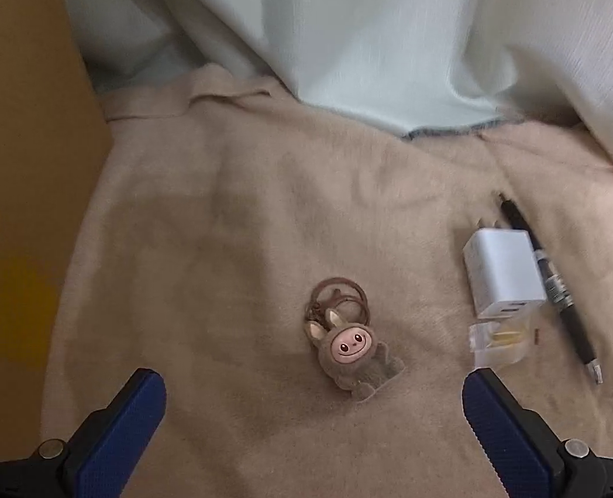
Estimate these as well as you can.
range to pixel x=95, y=370: 16.5 cm.
pixel x=42, y=155 depth value: 15.4 cm.
pixel x=18, y=152 depth value: 13.3 cm.
pixel x=298, y=422 depth (from camera): 15.9 cm.
measured depth of pixel x=589, y=433: 14.8 cm.
pixel x=100, y=259 z distance from camera: 19.9 cm.
pixel x=534, y=274 distance from viewpoint: 17.1 cm.
